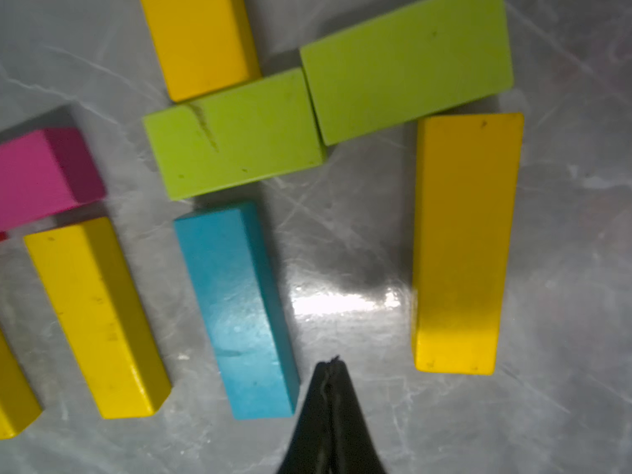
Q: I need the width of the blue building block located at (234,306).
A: 3.3cm
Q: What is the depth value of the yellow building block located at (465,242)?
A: 9.5cm
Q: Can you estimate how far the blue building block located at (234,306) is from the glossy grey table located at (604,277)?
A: 14.4cm
